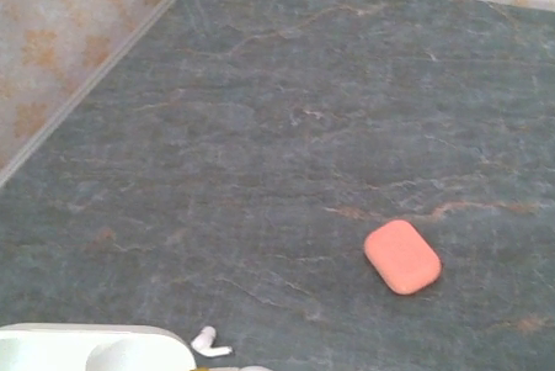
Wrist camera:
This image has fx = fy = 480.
1. Down or up in the picture: which way must the loose earbud go to end up at the closed pink case located at [403, 256]?
Up
2. right or left: to end up in the horizontal centre of the frame, which way does the closed pink case located at [403, 256] move?
Left
3. Is the measured width of the closed pink case located at [403, 256] above 2 centimetres? Write 1 for yes and 0 for no.
1
4. Would a person carrying the loose earbud over to the closed pink case located at [403, 256] have to move it toward the right or the left side of the photo?
Right
